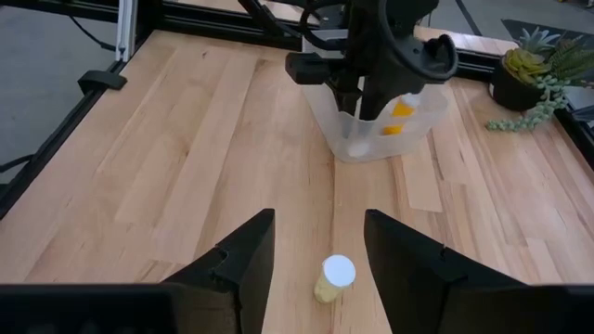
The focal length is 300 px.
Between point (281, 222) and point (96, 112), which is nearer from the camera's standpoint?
point (281, 222)

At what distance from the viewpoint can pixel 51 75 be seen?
165.1 centimetres

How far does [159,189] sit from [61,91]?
68.01 inches

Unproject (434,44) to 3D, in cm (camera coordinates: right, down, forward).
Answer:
(12.7, -11.3, 27.1)

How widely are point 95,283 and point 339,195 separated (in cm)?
26.1

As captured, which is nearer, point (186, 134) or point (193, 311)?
point (193, 311)

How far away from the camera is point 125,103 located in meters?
0.41

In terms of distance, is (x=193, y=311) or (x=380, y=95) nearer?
(x=193, y=311)

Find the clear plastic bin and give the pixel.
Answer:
(377, 125)

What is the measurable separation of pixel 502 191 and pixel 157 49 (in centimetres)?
56.5

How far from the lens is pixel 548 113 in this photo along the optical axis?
460mm

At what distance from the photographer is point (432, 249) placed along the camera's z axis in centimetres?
7.3

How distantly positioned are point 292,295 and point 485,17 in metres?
3.46

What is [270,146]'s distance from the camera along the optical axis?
0.40 m

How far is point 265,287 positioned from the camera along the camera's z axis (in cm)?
8.8

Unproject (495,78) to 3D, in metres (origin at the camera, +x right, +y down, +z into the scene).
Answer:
(0.341, -0.154, 0.506)

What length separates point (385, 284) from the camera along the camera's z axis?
0.09 meters

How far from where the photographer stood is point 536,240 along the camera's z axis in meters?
0.35
